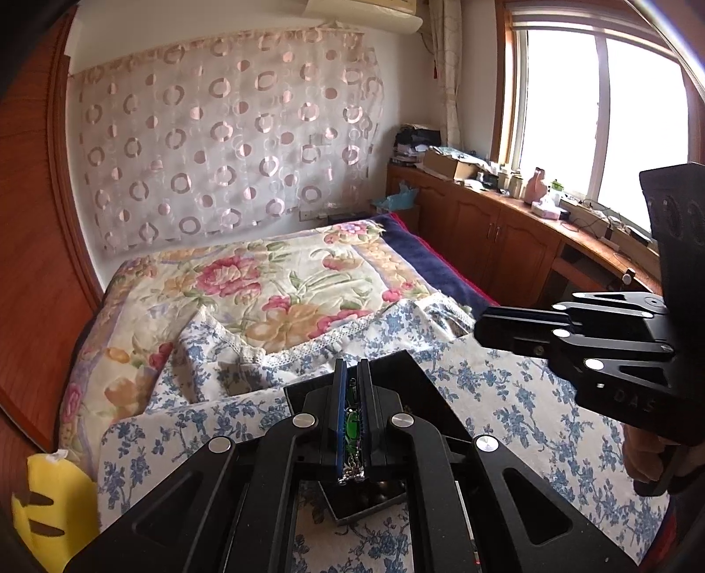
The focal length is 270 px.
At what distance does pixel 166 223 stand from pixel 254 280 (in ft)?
3.964

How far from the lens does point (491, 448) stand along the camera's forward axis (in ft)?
0.206

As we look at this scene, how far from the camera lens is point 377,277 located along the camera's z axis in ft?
3.321

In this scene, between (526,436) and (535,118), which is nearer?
(526,436)

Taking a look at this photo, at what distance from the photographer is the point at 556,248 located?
100.4cm

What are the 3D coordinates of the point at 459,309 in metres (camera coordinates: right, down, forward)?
(0.357, 0.032, 0.857)

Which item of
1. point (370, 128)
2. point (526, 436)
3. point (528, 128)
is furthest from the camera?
point (370, 128)

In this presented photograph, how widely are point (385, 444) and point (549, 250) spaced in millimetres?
1378

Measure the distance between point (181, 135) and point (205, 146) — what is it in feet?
0.660

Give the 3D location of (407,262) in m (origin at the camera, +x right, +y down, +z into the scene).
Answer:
(0.234, -0.156, 1.122)

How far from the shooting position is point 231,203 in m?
1.710

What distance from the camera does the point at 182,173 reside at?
4.661 ft

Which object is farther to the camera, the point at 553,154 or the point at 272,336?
the point at 553,154

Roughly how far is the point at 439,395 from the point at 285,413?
0.157m

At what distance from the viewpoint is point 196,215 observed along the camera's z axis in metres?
1.632

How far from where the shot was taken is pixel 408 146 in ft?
6.035

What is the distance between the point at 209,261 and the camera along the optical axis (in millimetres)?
1077
